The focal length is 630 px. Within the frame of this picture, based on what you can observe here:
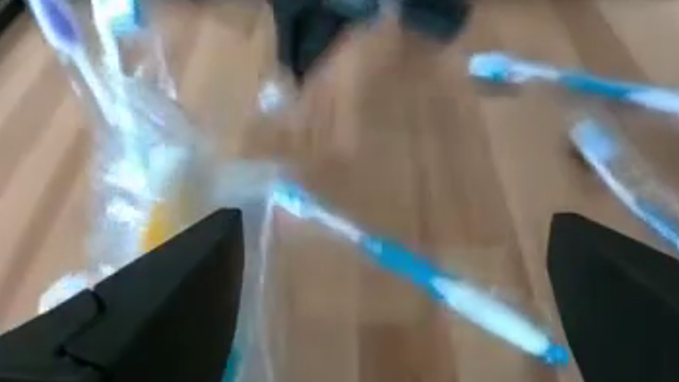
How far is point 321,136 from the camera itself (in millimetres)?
429

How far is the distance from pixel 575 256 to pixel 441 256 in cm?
24.9

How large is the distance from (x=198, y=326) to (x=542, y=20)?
524mm

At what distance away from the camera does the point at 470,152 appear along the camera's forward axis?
409 mm

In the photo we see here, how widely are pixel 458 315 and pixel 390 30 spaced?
0.997 ft

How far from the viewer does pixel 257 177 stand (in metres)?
0.399

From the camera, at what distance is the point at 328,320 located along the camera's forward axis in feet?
1.032

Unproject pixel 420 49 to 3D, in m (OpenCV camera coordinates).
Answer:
(0.066, -0.117, 0.511)

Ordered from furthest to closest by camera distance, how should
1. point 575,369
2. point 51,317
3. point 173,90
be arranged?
point 173,90 > point 575,369 > point 51,317

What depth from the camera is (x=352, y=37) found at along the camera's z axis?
534 millimetres

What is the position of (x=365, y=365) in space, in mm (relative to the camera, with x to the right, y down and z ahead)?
(12, 79, 295)

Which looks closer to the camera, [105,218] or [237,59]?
[105,218]

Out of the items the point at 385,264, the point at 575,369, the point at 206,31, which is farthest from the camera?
the point at 206,31

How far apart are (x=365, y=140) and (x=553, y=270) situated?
1.053ft

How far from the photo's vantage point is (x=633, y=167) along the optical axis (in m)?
0.388

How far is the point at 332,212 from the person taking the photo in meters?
0.370

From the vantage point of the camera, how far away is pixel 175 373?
77 mm

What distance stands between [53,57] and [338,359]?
38.6cm

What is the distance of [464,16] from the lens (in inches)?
13.75

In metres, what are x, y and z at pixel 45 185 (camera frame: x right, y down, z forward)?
(-0.188, -0.004, 0.402)

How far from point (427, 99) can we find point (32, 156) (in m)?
0.279

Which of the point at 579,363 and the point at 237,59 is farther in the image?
the point at 237,59
